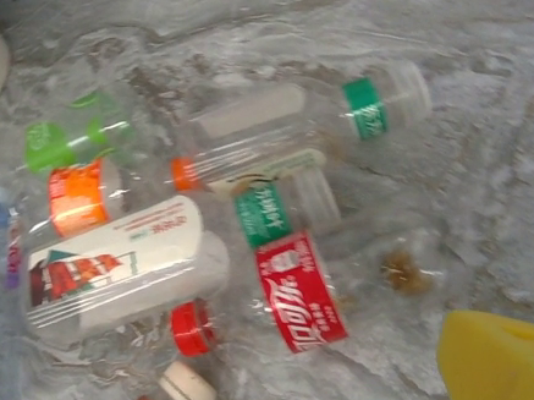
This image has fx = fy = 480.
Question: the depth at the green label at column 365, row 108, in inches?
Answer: The camera is 12 inches from the green label at column 365, row 108.

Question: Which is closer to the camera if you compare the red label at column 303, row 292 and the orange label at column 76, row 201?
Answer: I'd say the red label.

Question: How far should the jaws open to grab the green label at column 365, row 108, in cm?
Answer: Probably around 2 centimeters.

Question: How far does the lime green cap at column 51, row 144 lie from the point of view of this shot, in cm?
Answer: That's 38 centimeters.

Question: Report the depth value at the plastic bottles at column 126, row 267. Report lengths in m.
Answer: Maybe 0.28 meters.

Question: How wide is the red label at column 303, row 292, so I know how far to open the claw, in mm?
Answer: Something like 31 millimeters.

